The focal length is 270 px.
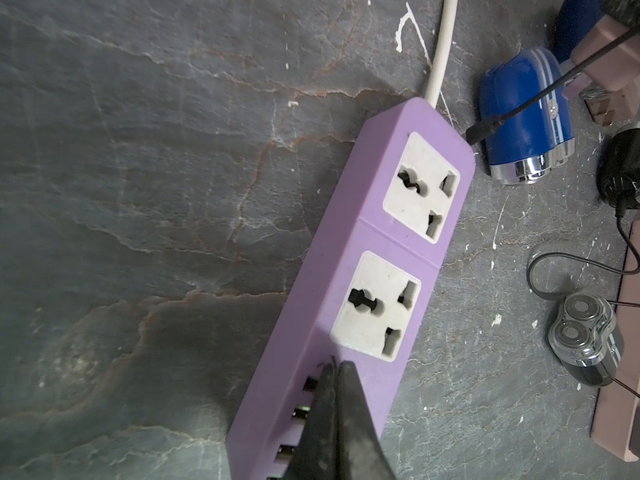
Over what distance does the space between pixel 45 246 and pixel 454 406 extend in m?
0.218

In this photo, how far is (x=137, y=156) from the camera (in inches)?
3.81

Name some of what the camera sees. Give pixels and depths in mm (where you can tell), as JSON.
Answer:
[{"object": "purple plastic power strip", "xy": [395, 243], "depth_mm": 105}, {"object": "dark stone floor", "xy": [121, 209], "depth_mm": 96}, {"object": "chrome band", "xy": [520, 171]}]

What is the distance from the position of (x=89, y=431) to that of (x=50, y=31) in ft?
0.397

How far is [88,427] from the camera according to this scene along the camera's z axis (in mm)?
98

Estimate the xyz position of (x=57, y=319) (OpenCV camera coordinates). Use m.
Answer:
(-0.083, 0.024, 0.093)

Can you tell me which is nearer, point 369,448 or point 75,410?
point 369,448

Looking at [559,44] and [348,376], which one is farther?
[559,44]

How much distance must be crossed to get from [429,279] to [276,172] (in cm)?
7.9

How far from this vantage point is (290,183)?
11.8cm

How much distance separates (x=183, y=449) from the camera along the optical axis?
0.111m

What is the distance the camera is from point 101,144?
93 mm

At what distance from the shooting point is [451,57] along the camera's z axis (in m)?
0.150

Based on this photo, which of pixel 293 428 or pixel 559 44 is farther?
pixel 559 44

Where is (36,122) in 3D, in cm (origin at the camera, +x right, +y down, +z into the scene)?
(-8.6, -3.4, 8.7)

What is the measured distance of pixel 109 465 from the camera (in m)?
0.102

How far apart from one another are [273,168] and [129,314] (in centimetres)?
7.2

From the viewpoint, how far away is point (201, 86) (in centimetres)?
10.2
